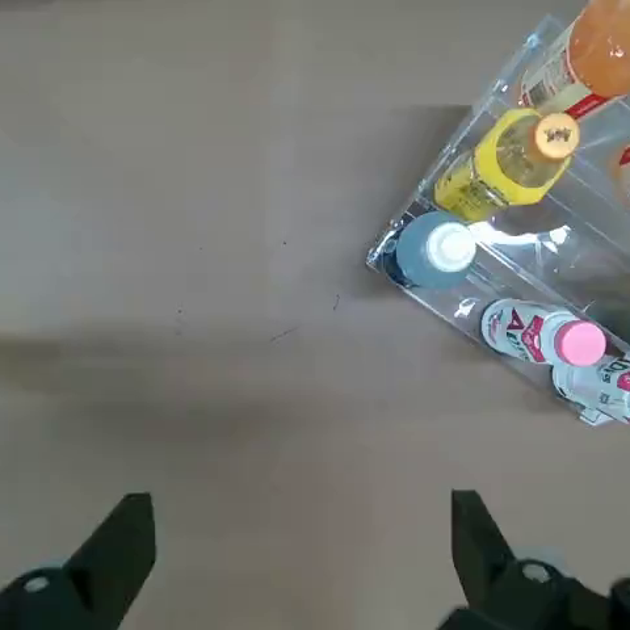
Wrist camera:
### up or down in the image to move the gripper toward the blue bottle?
up

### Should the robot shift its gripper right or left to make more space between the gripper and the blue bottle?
left

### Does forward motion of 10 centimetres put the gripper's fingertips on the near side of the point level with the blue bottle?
yes

